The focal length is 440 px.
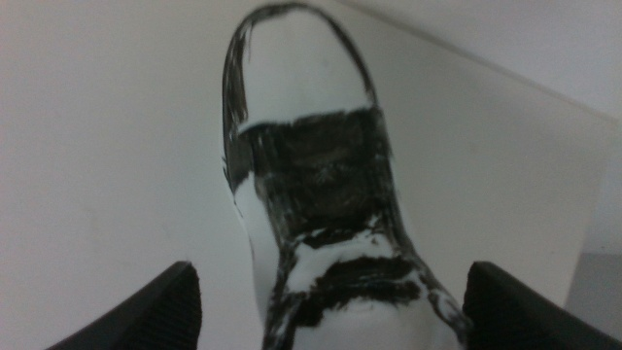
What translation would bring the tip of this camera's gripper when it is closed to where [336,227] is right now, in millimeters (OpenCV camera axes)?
(0, -17, 1)

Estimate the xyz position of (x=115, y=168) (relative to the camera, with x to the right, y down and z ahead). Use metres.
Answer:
(-0.077, -0.002, 0.173)

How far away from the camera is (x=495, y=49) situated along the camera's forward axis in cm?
19.3

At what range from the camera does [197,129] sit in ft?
0.586

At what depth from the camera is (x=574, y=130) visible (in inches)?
8.17

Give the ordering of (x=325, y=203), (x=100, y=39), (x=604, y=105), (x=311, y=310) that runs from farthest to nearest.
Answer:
(x=604, y=105) > (x=100, y=39) > (x=325, y=203) > (x=311, y=310)

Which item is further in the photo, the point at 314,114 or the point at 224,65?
the point at 224,65

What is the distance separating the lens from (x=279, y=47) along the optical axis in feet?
0.465

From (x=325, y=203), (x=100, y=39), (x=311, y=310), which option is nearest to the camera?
(x=311, y=310)

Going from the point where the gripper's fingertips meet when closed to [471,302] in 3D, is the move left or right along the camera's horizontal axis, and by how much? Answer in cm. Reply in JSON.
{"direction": "right", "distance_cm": 3.5}

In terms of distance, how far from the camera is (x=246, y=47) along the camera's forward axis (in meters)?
0.144

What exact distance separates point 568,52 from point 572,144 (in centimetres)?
4.7

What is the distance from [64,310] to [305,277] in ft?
0.366

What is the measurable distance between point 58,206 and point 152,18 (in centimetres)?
8.2

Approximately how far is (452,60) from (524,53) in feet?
0.098

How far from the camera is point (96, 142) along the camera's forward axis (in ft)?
0.565

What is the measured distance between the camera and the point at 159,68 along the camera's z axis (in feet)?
0.580

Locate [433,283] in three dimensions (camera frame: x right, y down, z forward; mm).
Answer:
(48, 43, 172)

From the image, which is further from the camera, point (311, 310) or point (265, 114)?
point (265, 114)

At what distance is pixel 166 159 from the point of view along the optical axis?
0.578 ft

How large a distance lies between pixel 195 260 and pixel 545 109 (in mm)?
168

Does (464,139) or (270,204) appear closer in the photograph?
(270,204)

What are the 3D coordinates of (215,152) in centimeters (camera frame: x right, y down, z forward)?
(-3.9, -0.9, 18.0)

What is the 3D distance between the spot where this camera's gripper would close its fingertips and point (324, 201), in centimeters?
2.4

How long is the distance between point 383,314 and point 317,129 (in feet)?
0.188

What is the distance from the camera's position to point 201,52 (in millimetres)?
180

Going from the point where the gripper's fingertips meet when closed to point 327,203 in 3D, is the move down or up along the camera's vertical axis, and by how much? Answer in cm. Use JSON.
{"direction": "up", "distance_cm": 2.3}
